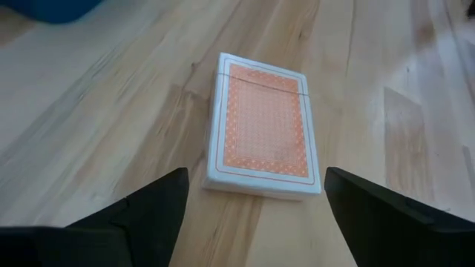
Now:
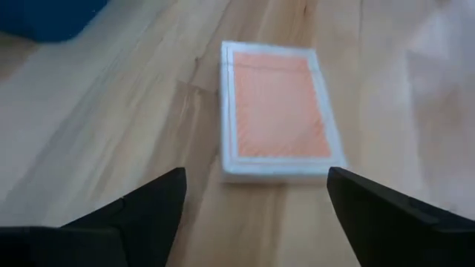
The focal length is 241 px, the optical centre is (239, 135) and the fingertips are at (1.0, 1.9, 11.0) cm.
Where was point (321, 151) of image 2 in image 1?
[299, 170]
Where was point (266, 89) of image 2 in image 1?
[257, 104]
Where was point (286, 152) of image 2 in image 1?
[267, 167]
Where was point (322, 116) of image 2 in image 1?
[304, 138]
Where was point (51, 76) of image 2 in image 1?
[44, 57]
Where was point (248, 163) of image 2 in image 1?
[231, 173]
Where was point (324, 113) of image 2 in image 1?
[307, 135]
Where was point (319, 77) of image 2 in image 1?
[306, 101]
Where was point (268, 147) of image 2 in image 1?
[251, 160]
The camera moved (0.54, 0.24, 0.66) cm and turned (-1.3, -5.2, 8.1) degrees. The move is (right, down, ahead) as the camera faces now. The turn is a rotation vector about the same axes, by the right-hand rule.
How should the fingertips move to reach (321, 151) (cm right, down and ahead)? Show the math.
In image 1: (299, 170)
Lens distortion: small
Corrected for the turn = (299, 170) rotated by (1.3, 5.2, -8.1) degrees = (327, 155)
Disparity in x = 327 − 321 = 6 px, too small to triangulate
Depth by eye ≈ 12.8 cm
Right of the camera = (x − centre x) × depth ÷ focal length = (321 − 239) × 12.8 ÷ 241 = 4.4 cm
Down from the camera = (y − centre y) × depth ÷ focal length = (151 − 135) × 12.8 ÷ 241 = 0.8 cm
From the fingertips = (right, down, depth) − fingertips = (4.4, 0.8, 12.8) − (1.0, 1.9, 11.0) = (3.4, -1.1, 1.8) cm
Between the fingers? no
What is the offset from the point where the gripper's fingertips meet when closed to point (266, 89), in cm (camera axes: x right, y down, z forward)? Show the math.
In image 1: (257, 104)
Lens distortion: small
Corrected for the turn = (257, 104) rotated by (1.3, 5.2, -8.1) degrees = (274, 94)
Disparity in x = 274 − 266 = 8 px, too small to triangulate
Depth by eye ≈ 14.2 cm
Right of the camera = (x − centre x) × depth ÷ focal length = (266 − 239) × 14.2 ÷ 241 = 1.6 cm
Down from the camera = (y − centre y) × depth ÷ focal length = (89 − 135) × 14.2 ÷ 241 = -2.7 cm
From the fingertips = (right, down, depth) − fingertips = (1.6, -2.7, 14.2) − (1.0, 1.9, 11.0) = (0.6, -4.6, 3.2) cm
Between the fingers? no
